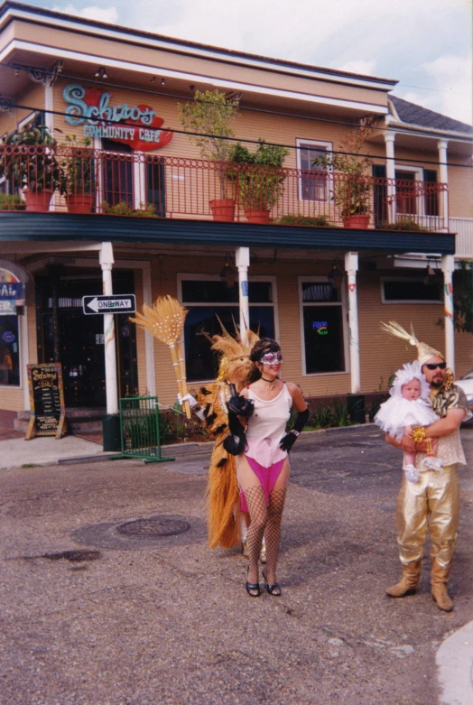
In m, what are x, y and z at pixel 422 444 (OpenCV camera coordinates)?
(1.22, 0.60, 4.88)

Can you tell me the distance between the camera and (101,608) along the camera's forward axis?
16.4 ft

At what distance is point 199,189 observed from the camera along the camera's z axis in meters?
16.0

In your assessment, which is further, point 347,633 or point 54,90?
point 54,90

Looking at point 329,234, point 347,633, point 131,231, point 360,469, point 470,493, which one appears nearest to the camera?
point 347,633

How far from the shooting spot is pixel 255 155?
1560 centimetres

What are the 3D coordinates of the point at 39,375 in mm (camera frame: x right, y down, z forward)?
(-3687, 422, 13961)

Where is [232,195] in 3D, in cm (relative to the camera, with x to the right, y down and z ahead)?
(-9, -335, 1592)

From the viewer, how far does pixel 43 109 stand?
1412 centimetres

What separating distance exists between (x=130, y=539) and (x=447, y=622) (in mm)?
3032

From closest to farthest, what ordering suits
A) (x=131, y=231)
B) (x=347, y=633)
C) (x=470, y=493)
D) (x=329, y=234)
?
(x=347, y=633)
(x=470, y=493)
(x=131, y=231)
(x=329, y=234)

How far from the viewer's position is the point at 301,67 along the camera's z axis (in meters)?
16.6

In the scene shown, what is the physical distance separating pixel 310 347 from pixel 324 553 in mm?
11787

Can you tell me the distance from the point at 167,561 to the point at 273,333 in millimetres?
11613

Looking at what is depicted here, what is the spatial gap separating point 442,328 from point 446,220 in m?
3.01

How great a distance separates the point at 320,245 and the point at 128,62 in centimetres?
520

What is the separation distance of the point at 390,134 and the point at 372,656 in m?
15.2

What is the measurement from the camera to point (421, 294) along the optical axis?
1988 cm

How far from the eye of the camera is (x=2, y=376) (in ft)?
54.5

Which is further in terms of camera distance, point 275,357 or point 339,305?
point 339,305

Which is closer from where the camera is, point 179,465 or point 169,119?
point 179,465

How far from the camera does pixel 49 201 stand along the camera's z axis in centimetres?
1278

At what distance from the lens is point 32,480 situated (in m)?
10.1
